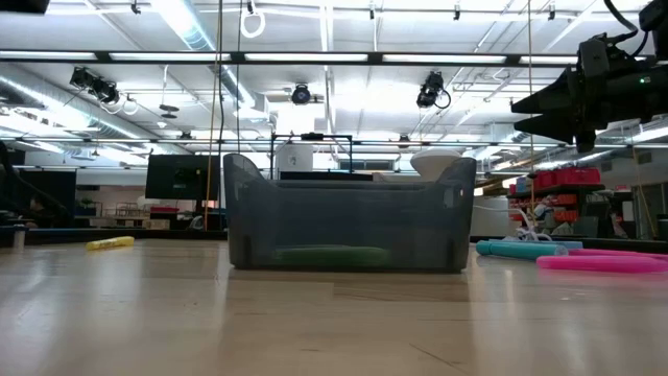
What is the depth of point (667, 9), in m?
0.387
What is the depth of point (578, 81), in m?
0.398
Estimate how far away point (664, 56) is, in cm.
40.8
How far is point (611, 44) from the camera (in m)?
0.411
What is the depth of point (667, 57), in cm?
41.2
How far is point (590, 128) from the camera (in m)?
0.481
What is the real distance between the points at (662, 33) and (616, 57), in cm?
4.7
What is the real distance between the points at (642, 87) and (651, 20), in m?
0.091
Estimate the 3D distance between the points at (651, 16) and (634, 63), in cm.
6.1
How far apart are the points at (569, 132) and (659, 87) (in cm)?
10.2
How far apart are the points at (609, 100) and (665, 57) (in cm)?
9.1
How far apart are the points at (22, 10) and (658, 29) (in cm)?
62.0
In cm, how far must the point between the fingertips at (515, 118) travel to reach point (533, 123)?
3.2
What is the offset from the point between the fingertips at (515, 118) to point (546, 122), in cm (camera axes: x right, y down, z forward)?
4.5, 0.6, 0.1
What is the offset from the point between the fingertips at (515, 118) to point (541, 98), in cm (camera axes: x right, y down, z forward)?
0.8, -1.6, -4.7
